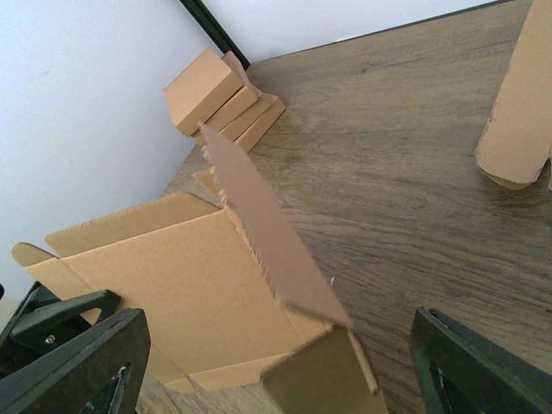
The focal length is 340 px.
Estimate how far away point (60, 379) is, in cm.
6.3
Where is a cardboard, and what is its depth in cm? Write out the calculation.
Position in the image: (203, 86)
Edges: (172, 117), (227, 64)
Size in the image = √((227 − 172)² + (117 − 64)²) = 76 px
Real size ≈ 13.1 cm
Distance from the camera = focal length × real size / size in the image = 340 × 13.1 / 76 = 58.6 cm
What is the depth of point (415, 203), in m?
0.368
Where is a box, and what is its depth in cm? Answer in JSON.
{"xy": [233, 292], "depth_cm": 26.6}
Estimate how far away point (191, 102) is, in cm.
56.7
